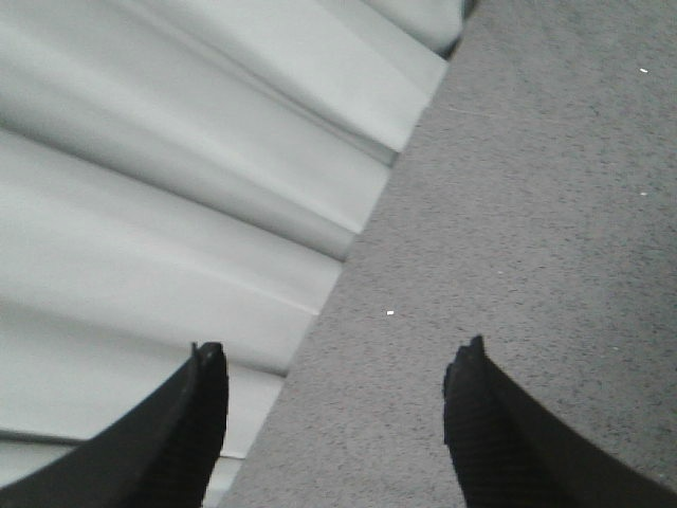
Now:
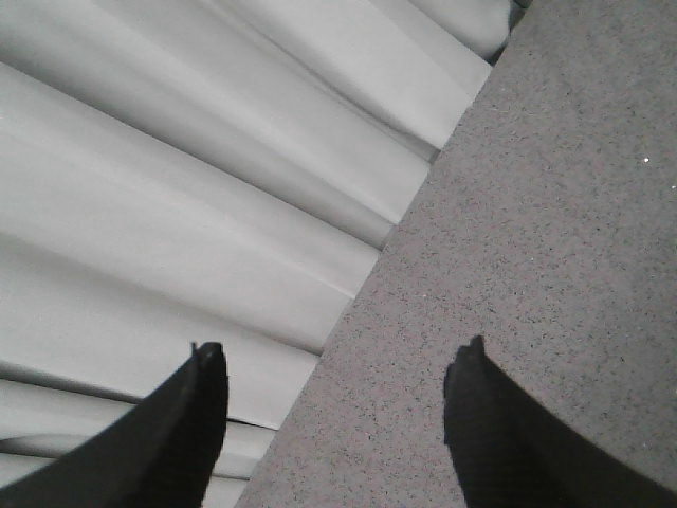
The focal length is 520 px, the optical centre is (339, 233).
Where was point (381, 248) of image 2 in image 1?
[343, 260]
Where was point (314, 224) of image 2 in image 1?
[269, 244]
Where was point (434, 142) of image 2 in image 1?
[392, 145]
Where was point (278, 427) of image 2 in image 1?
[244, 455]
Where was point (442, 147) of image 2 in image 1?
[401, 150]
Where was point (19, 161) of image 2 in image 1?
out of view
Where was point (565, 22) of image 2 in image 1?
[522, 14]
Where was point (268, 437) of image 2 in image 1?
[234, 467]
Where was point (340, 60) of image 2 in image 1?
[285, 66]
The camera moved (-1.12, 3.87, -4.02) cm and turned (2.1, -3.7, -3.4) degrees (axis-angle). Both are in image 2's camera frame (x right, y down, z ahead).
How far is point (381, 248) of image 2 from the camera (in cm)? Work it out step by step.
In image 1: (343, 260)
Lens distortion: small
Corrected for the turn = (343, 260) rotated by (-2.1, 3.7, 3.4) degrees = (374, 280)
Shift in y = 280 − 248 = 32 px
Pixels from centre = 280 − 233 = 47 px
Depth = (focal length × move down − pixels from centre × move ahead) / shift = (520 × 3.87 − 47 × (-4.02)) / 32 = (2012.4 − (-188.94)) / 32 = 2201.34 / 32 = 68.8 cm
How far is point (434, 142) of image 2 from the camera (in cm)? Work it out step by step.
In image 1: (392, 145)
Lens distortion: small
Corrected for the turn = (392, 145) rotated by (-2.1, 3.7, 3.4) degrees = (430, 168)
Shift in y = 168 − 142 = 26 px
Pixels from centre = 168 − 233 = -65 px
Depth = (focal length × move down − pixels from centre × move ahead) / shift = (520 × 3.87 − (-65) × (-4.02)) / 26 = (2012.4 − 261.3) / 26 = 1751.1 / 26 = 67.3 cm
